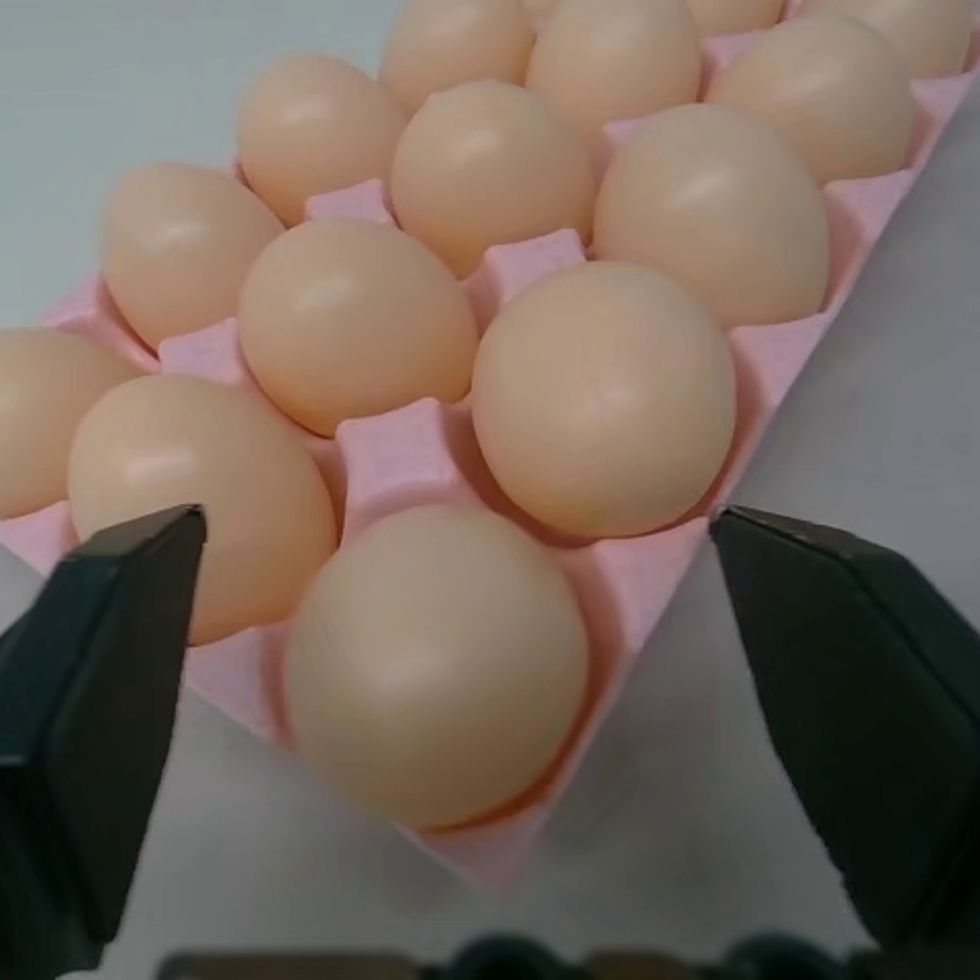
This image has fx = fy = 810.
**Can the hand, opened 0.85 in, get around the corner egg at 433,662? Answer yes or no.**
No

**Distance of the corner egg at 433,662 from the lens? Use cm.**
9.2

